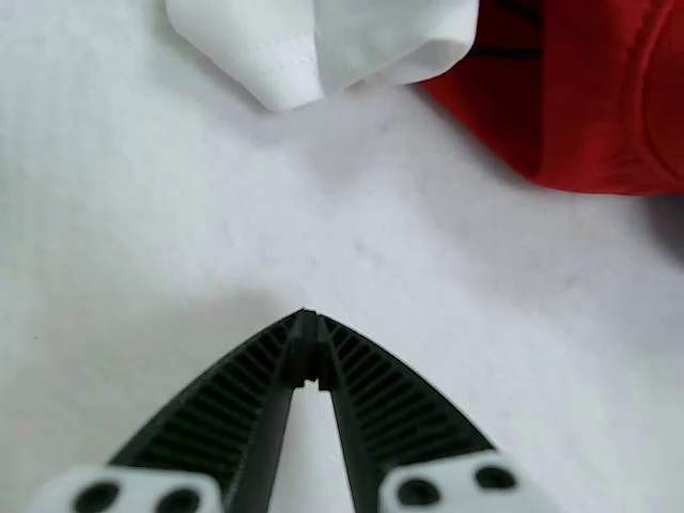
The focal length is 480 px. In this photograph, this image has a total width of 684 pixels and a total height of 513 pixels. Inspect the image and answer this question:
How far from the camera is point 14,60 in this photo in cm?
15.5

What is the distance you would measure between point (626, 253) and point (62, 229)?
168mm

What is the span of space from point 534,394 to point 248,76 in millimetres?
127

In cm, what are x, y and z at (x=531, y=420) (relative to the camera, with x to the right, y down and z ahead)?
(5.3, 4.6, 13.6)

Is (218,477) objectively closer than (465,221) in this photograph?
Yes

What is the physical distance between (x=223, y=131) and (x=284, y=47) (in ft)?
0.105

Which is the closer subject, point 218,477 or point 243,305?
point 218,477

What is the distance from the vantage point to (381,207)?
0.145 m

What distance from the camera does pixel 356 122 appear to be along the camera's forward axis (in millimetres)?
150

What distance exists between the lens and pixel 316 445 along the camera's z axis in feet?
0.445

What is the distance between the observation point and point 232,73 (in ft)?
0.498

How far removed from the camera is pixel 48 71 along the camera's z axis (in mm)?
154

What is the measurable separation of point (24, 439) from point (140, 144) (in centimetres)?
9.2

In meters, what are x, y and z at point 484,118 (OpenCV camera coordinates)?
(0.044, -0.043, 0.149)

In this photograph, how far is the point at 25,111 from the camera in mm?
152

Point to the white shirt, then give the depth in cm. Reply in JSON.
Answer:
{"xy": [322, 44], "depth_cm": 14.9}

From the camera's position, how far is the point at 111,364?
14.0cm

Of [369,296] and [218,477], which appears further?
[369,296]
